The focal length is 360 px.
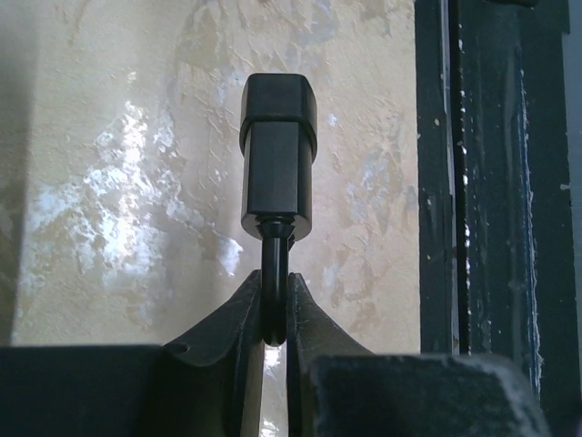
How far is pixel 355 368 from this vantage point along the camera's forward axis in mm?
33

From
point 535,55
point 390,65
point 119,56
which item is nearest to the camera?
point 119,56

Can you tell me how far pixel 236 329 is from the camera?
8.6cm

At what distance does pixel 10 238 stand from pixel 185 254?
8.9 cm

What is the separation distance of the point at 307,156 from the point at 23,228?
16.7 cm

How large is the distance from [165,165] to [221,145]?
0.036 m

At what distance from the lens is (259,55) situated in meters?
0.237

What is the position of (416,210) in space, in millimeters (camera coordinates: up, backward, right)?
(8, -265, 89)

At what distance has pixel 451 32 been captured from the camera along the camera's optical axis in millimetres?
294

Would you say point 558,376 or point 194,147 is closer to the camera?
point 194,147

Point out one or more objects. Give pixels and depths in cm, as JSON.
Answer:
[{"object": "black padlock", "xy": [278, 164], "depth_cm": 11.0}]

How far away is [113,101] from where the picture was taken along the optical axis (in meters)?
0.206

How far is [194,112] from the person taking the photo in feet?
0.722

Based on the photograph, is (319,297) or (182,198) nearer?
(182,198)

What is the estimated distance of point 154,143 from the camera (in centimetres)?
21.1

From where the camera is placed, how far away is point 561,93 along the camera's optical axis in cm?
31.4

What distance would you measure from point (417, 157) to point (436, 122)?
3.5 centimetres

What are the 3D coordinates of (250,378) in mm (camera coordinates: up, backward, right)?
(-43, -96, -13)
